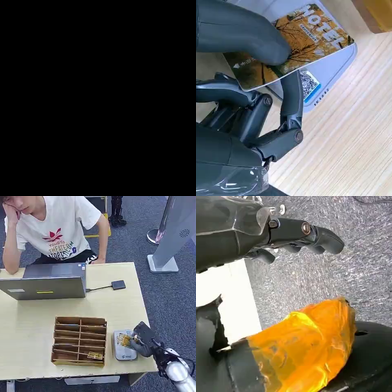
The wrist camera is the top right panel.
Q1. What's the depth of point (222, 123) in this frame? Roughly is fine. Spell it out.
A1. Thirteen centimetres.

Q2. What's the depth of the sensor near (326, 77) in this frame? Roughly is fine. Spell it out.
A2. Seventeen centimetres.

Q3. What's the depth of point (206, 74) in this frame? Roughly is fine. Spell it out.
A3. Seventeen centimetres.

